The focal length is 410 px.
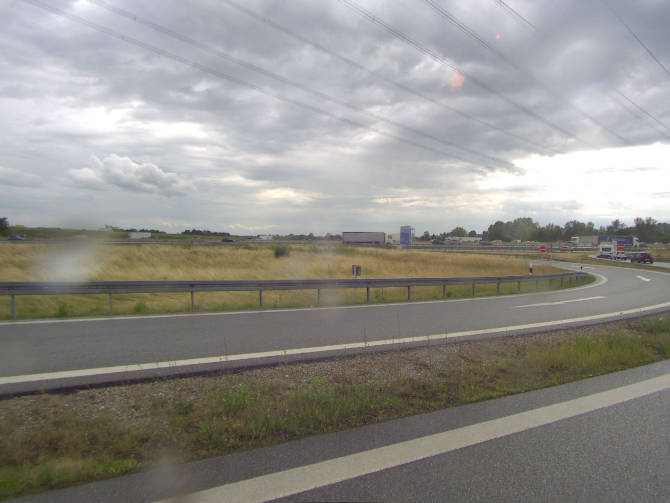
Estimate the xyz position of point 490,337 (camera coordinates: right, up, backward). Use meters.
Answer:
(2.80, -1.49, -7.40)

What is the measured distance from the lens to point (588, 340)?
699cm

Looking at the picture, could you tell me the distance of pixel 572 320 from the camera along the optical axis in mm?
9103

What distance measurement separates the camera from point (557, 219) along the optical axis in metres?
51.7

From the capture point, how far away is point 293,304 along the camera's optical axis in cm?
1218

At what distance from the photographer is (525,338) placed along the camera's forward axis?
7400 mm

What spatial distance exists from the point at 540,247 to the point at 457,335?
50994mm

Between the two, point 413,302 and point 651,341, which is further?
point 413,302

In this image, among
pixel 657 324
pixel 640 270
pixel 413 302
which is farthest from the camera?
pixel 640 270

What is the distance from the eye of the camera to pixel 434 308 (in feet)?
37.6

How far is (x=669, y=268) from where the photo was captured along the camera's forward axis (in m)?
37.0

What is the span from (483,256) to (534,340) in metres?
44.4

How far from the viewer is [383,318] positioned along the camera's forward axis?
370 inches

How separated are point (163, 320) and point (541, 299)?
12006 mm

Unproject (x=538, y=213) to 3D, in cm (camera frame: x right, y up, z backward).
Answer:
(2593, 461, -5216)

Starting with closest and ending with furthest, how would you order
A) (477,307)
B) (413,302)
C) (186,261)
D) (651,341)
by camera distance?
(651,341) < (477,307) < (413,302) < (186,261)

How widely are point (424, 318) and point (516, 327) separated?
1.95 metres

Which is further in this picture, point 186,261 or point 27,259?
point 186,261

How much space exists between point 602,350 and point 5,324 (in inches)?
420

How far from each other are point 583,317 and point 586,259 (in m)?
50.4

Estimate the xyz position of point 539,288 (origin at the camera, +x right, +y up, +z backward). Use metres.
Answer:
(9.71, -1.69, -19.38)

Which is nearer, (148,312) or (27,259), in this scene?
(148,312)

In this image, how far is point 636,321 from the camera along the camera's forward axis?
9449 millimetres
